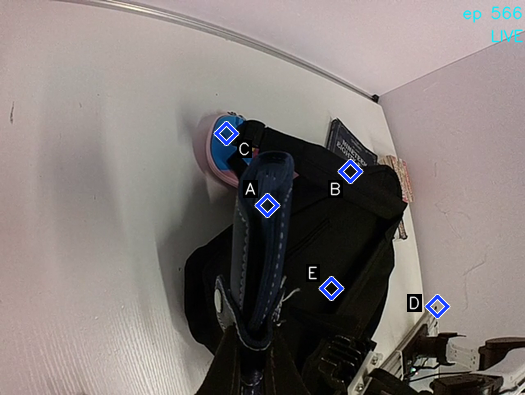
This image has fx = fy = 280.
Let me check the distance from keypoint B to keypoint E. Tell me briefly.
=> Just about 16.2 centimeters.
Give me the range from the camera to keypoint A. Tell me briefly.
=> 8.6 centimeters or so.
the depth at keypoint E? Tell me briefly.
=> I'd estimate 36.4 centimeters.
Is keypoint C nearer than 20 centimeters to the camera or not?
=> No
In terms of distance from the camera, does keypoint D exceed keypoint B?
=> Yes
